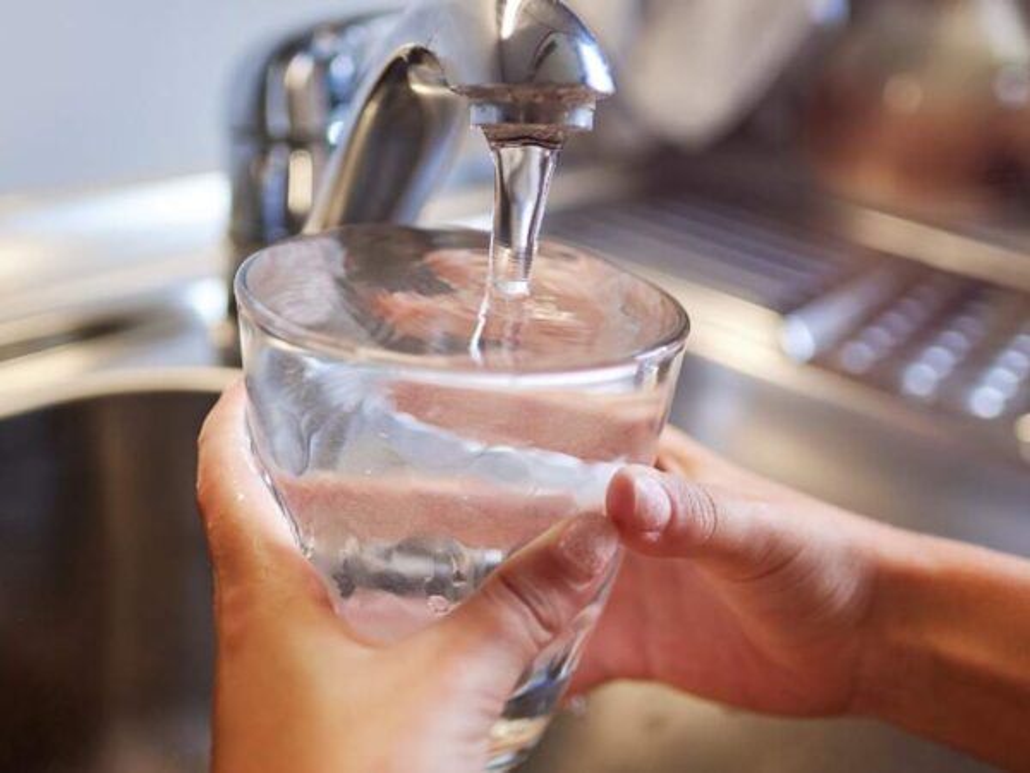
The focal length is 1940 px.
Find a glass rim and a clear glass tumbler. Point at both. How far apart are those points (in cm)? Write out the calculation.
Glass rim: at (447, 365), depth ≈ 35.0 cm
Clear glass tumbler: at (447, 416), depth ≈ 36.4 cm
Difference across the image ≈ 1.0 cm
Depth difference = 36.4 - 35.0 = 1.4 cm
Distance = sqrt(difference across the image^2 + depth difference^2) = sqrt(1.0^2 + 1.4^2) = 1.7 cm
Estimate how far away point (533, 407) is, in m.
0.358
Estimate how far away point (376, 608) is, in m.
0.380
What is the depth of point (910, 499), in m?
0.542
